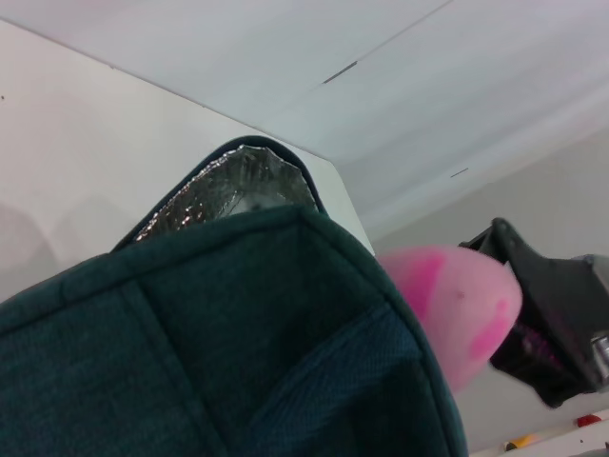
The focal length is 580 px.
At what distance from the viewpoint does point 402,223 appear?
1633mm

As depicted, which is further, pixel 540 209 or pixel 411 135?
pixel 540 209

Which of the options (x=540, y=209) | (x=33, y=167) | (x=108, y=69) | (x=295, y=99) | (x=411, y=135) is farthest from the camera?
(x=540, y=209)

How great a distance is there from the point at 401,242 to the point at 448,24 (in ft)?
3.658

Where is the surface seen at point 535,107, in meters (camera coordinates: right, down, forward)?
(0.436, -0.228, 1.077)

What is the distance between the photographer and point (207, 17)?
47.7cm

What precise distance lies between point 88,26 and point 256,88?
0.210 m

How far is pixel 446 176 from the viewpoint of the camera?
4.336 feet

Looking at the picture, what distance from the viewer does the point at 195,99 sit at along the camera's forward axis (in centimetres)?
58.8

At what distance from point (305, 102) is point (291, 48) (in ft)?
0.410

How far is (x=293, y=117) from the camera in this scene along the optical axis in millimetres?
715

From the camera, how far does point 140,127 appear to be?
48.9 centimetres

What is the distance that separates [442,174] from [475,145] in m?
0.131

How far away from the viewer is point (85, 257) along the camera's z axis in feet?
1.205

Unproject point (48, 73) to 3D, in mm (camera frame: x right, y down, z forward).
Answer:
(-178, -112, 416)

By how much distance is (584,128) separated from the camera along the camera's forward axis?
142.1cm

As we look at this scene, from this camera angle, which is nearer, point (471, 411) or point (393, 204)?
point (393, 204)
